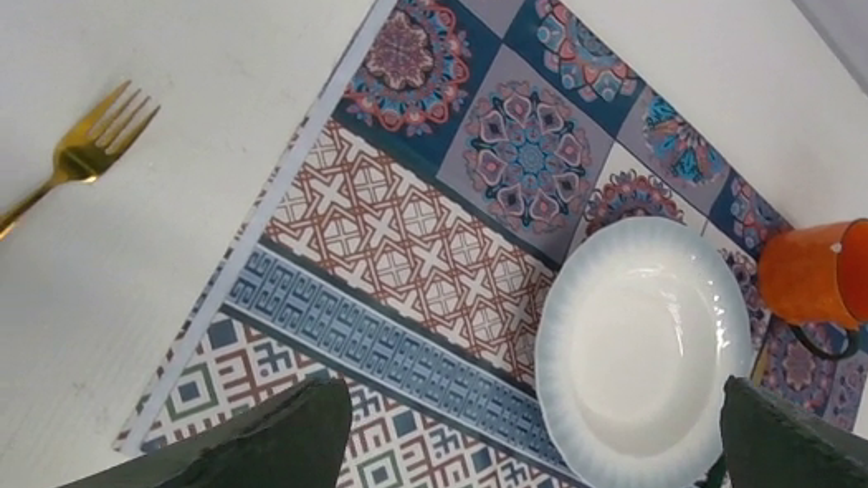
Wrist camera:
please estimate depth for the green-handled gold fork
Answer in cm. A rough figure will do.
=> 33 centimeters or so.
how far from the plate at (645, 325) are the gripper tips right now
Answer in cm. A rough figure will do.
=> Roughly 37 centimeters.
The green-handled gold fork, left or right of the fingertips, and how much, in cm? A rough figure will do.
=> Best guess: 22 centimeters to the left.
